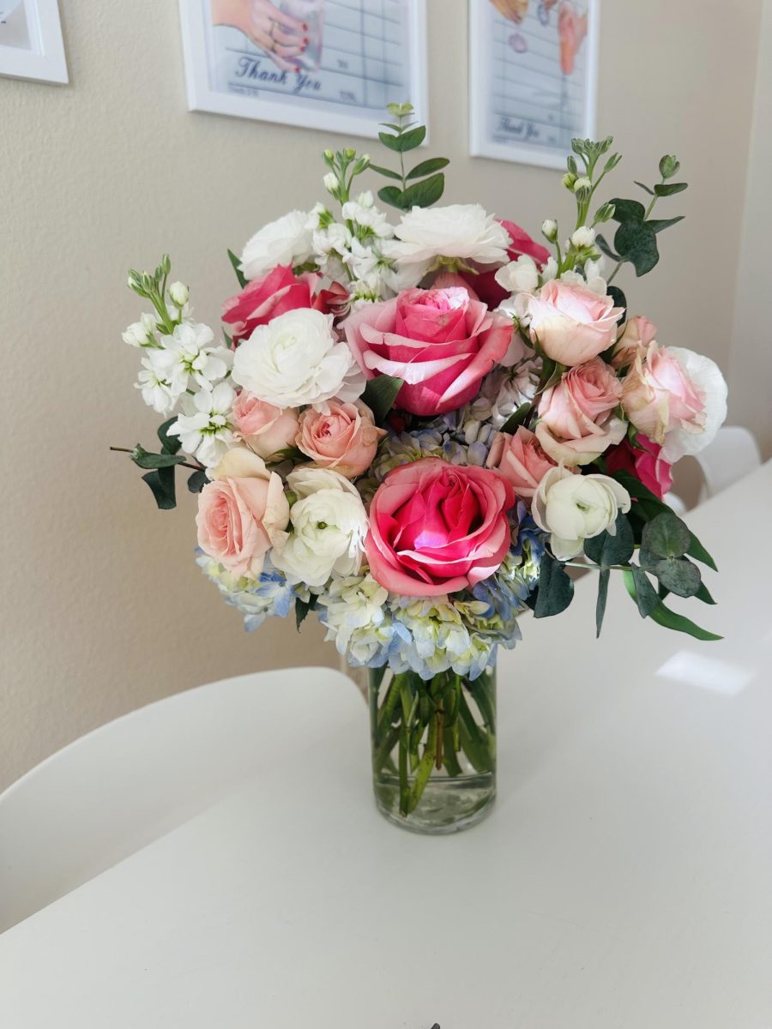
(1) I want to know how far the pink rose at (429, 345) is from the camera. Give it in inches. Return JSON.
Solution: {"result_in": 22.6}
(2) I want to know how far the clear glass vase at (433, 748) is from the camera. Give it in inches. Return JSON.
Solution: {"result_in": 28.0}
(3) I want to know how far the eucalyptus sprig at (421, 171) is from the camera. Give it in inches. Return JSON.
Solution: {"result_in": 27.0}
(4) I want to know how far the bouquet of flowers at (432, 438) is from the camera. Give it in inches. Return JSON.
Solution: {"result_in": 24.4}
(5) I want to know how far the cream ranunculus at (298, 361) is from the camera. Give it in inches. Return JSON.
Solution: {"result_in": 22.2}
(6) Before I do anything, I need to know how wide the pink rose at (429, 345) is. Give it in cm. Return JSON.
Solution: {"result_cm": 9.1}
